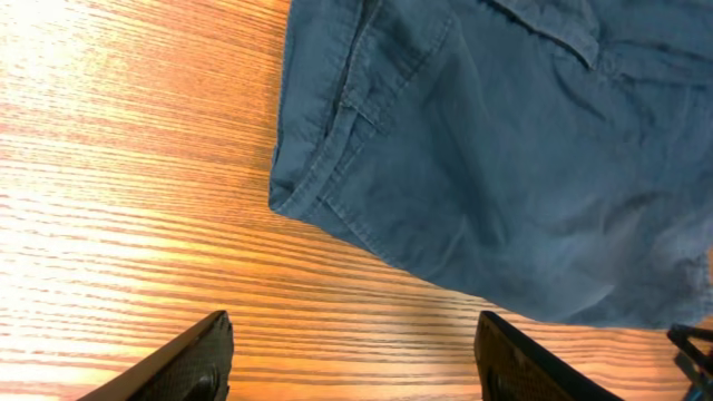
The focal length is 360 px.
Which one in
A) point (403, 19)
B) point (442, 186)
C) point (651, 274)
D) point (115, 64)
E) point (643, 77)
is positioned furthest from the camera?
point (651, 274)

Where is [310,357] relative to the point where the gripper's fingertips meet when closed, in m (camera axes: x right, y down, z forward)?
(-0.034, 0.083, 0.175)

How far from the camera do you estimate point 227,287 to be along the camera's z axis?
0.765 feet

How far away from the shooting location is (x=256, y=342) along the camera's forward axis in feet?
0.827

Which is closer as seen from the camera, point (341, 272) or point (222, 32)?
point (222, 32)

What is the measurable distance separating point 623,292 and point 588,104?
0.631ft

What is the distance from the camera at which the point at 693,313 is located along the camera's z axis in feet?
1.187

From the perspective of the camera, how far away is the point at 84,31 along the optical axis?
17.1 cm

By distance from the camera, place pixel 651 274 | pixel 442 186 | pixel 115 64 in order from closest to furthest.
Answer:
pixel 115 64
pixel 442 186
pixel 651 274

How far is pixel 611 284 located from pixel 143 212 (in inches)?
14.46

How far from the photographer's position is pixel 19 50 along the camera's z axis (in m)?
0.166

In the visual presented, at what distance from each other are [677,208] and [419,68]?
289 millimetres

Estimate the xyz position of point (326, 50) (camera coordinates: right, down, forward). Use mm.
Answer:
(-17, -84, 201)

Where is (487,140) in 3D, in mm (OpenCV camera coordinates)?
(85, -40, 237)

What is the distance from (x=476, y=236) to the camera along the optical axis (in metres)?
0.260

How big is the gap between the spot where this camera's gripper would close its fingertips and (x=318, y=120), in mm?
143

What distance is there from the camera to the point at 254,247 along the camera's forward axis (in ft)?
0.756

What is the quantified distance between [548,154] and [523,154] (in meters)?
0.025

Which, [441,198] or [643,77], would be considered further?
[643,77]

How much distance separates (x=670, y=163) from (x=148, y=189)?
386 millimetres

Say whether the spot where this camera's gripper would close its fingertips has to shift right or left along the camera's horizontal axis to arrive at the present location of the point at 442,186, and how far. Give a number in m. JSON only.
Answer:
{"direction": "right", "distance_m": 0.059}

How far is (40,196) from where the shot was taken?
186 mm

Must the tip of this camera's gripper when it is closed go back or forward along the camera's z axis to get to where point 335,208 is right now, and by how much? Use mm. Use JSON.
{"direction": "forward", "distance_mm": 128}

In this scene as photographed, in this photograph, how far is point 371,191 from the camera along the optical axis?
229 mm

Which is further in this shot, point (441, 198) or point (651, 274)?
point (651, 274)

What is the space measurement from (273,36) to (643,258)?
1.241 feet

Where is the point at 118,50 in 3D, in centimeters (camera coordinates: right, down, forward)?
(-11.9, -7.5, 17.8)
